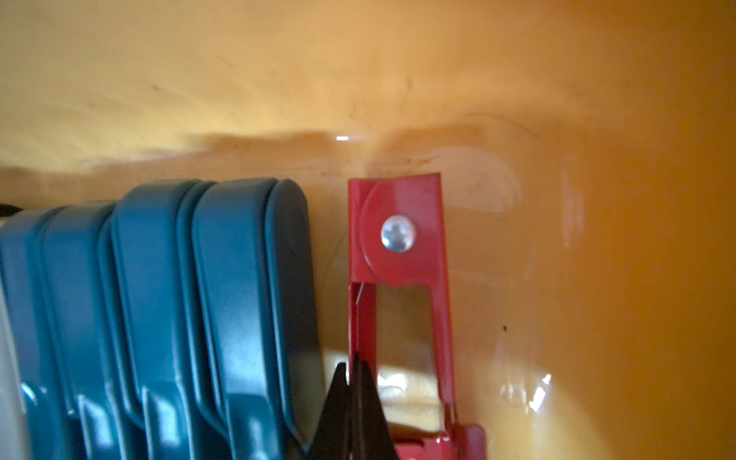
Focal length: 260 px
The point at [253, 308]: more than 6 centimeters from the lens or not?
yes
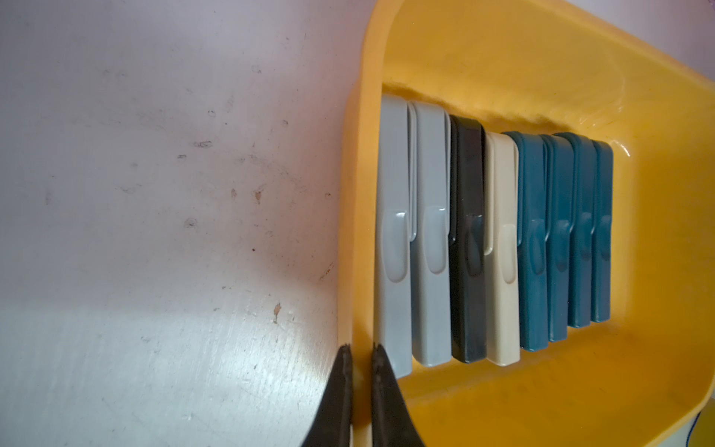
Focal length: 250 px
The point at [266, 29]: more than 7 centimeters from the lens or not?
yes
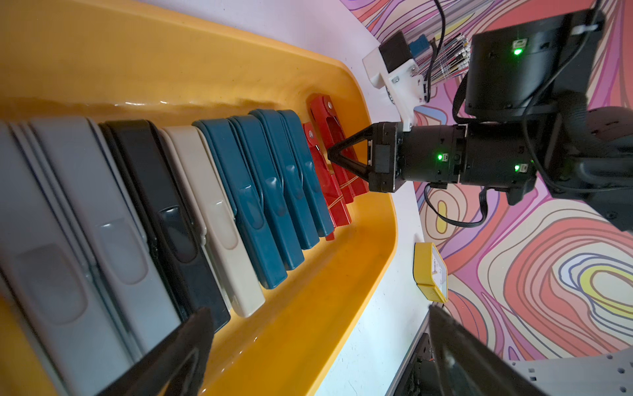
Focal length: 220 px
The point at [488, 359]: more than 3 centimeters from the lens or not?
yes
